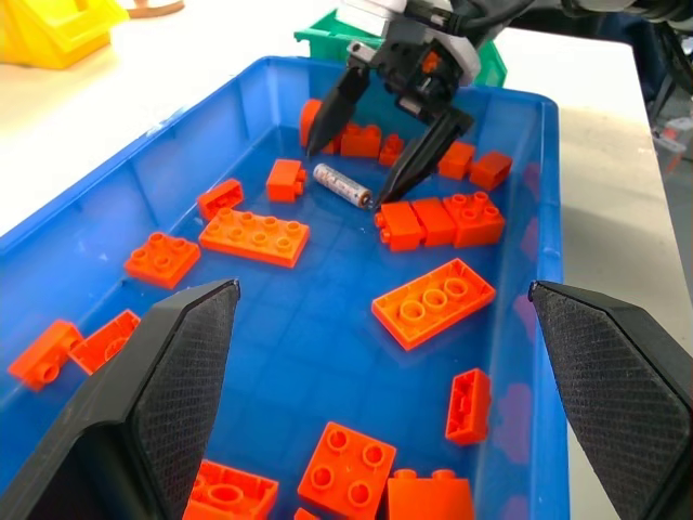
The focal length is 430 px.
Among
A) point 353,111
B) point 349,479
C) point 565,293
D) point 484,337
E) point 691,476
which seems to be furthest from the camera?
point 353,111

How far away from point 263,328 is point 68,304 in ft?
0.314

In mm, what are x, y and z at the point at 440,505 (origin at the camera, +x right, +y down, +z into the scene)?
(34, 86, 151)

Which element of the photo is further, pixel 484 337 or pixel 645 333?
pixel 484 337

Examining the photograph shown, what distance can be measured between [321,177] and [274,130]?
3.53 inches

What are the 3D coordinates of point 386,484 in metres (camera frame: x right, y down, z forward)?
(0.015, 0.083, 0.159)

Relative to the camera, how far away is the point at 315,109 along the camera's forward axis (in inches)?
12.78

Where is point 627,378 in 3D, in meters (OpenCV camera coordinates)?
(0.045, 0.018, 0.068)

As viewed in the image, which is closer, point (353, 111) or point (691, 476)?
point (691, 476)

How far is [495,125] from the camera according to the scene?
0.313 meters

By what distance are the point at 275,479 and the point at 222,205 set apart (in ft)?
0.567

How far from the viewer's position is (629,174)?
0.345 meters

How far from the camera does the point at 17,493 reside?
49mm

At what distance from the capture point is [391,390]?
196 millimetres

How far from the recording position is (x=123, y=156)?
22.5 cm

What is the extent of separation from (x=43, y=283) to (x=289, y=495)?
145 mm

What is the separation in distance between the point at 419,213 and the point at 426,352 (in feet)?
0.300

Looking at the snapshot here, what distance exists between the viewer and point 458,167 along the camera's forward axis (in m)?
0.309

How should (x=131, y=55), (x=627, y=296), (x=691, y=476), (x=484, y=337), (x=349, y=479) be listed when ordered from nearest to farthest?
(x=691, y=476) < (x=349, y=479) < (x=484, y=337) < (x=627, y=296) < (x=131, y=55)

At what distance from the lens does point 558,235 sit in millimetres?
192

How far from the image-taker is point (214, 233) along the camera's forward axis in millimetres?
251

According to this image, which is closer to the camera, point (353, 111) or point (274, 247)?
point (274, 247)

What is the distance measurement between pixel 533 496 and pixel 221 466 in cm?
11.0
